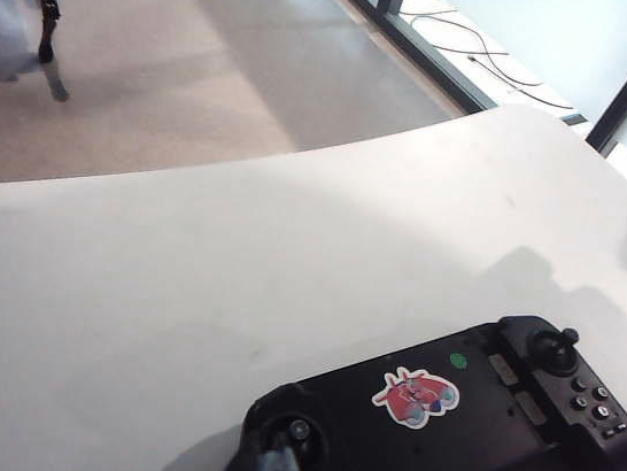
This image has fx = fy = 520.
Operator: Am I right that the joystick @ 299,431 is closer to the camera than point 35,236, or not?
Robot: Yes.
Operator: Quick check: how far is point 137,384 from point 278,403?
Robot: 8.7 centimeters.
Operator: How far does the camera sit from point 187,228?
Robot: 37.3 centimeters.
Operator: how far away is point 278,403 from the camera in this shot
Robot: 26.0 centimeters.
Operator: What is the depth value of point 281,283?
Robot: 35.9 centimeters.
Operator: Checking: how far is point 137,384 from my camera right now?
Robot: 29.1 centimeters.
